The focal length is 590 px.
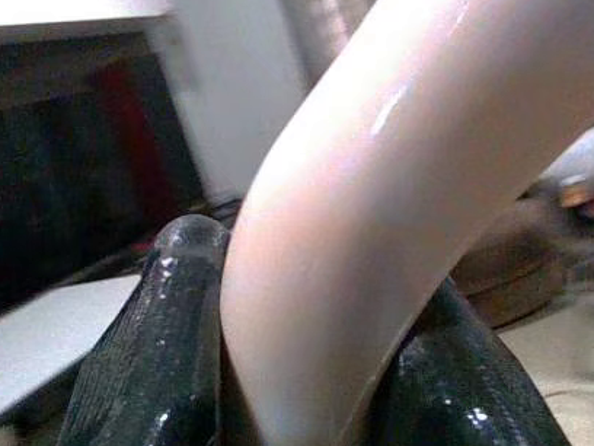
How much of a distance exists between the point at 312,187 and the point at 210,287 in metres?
0.02

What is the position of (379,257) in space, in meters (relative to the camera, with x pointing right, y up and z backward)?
(0.008, -0.003, -0.060)

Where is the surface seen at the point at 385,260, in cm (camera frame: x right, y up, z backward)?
(0.9, -0.4, -6.0)

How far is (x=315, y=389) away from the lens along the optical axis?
0.06 meters

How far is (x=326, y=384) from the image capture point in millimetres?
63

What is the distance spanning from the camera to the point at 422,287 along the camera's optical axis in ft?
0.20

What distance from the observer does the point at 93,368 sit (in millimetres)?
59

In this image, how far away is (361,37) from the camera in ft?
0.21

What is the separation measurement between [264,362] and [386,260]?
1.7 centimetres

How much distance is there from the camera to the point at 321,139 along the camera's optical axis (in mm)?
61

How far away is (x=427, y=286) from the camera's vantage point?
6.3 cm

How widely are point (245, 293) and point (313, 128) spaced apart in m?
0.02

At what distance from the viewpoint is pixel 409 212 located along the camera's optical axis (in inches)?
2.32

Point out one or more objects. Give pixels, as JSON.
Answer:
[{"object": "dustpan handle", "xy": [424, 136]}]
